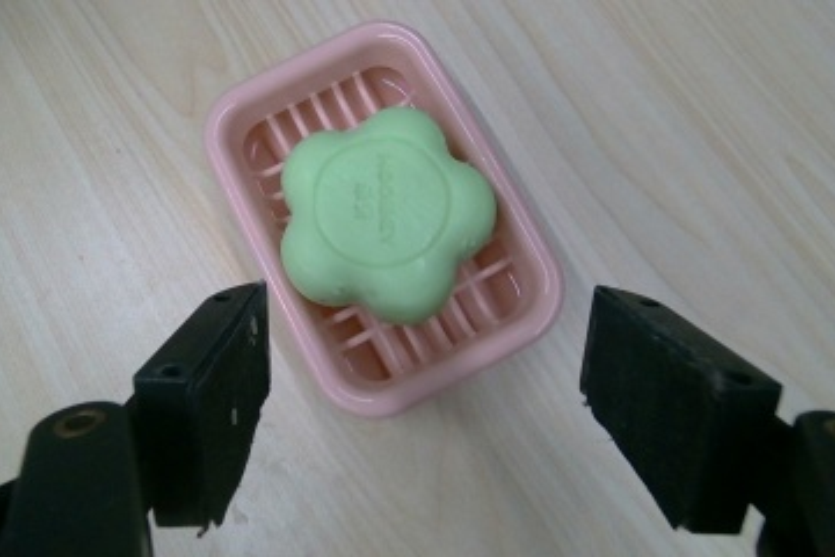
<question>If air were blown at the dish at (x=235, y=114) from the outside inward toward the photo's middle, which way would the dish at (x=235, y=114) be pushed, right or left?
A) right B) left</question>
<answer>A) right</answer>
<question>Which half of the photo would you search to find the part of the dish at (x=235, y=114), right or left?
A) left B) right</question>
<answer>A) left</answer>
